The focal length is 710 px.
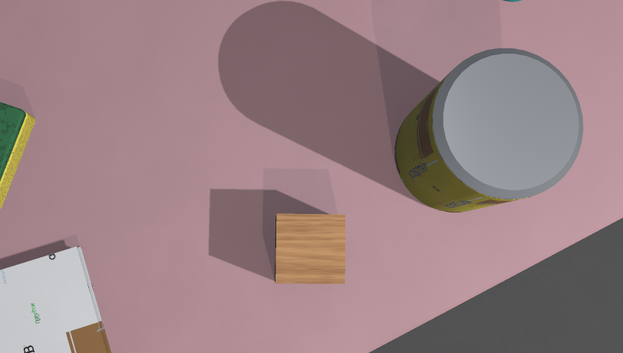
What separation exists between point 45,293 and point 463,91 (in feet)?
0.860

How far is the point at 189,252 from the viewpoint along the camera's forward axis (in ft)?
1.410

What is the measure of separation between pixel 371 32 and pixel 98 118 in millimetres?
178

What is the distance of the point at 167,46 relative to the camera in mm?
443

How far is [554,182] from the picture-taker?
33.8cm

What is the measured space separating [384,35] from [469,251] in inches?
5.77

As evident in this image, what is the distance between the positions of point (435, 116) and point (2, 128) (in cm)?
24.6

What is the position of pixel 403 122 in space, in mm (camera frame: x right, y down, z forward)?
(56, -33, 434)

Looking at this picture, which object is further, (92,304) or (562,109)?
(92,304)

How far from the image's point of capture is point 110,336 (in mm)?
421

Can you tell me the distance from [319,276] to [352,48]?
14.9 cm

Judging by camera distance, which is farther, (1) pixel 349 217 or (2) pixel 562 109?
(1) pixel 349 217

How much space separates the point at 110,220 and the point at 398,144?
180 mm

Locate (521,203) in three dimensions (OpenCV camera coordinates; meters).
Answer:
(0.132, 0.017, 0.446)

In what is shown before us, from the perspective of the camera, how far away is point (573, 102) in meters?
0.341

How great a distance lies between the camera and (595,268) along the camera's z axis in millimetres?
1398

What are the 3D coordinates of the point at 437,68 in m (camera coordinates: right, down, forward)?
(0.080, -0.069, 0.453)

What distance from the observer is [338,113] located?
1.461 ft

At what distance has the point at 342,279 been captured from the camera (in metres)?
0.395

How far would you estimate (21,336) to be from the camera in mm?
409
